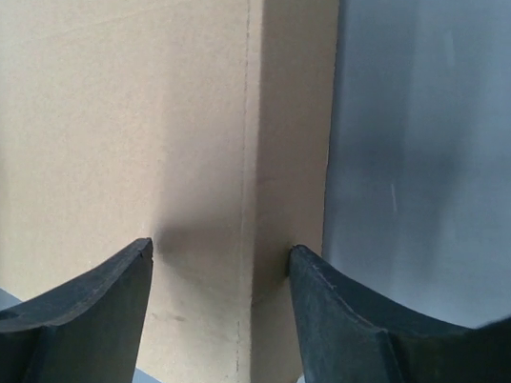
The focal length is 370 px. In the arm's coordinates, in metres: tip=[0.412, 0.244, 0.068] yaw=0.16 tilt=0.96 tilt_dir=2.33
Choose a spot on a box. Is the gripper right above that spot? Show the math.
Box: pixel (130, 109)
Going straight down, the gripper lands at: (218, 251)
Gap right in the image ≈ -0.036 m
Gap up in the image ≈ 0.057 m
Image right, in the arm's axes = (cos(yaw), sin(yaw)) = (cos(0.16), sin(0.16)) = (0.987, 0.159)
Image up, in the arm's axes = (-sin(yaw), cos(yaw)) = (-0.159, 0.987)
Move = gap right × image right + gap up × image up = -0.036 × (0.987, 0.159) + 0.057 × (-0.159, 0.987) = (-0.045, 0.051) m
Goal = tip + move = (0.412, 0.244) + (-0.045, 0.051) = (0.367, 0.295) m
Length of the move = √((-0.045)² + 0.051²) = 0.068 m
Lined up (within 0.02 m)? 0.068 ≥ 0.02, so no
